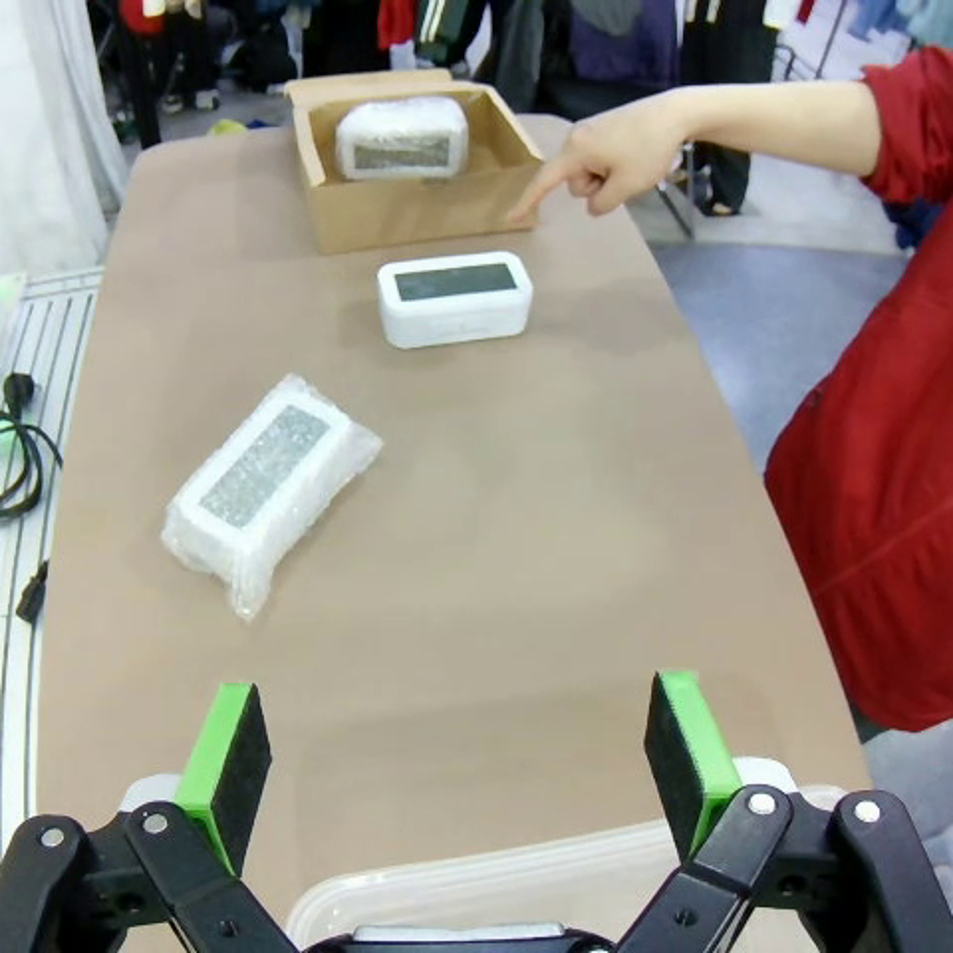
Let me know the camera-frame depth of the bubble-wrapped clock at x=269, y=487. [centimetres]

The camera is 49.7 centimetres from the bubble-wrapped clock at x=269, y=487.

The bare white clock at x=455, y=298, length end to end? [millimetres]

It comes to about 139 millimetres.

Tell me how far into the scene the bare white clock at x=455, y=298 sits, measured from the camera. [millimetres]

I'd say 626 millimetres.

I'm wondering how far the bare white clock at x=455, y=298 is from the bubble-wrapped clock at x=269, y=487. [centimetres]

Estimated: 25.0 centimetres.

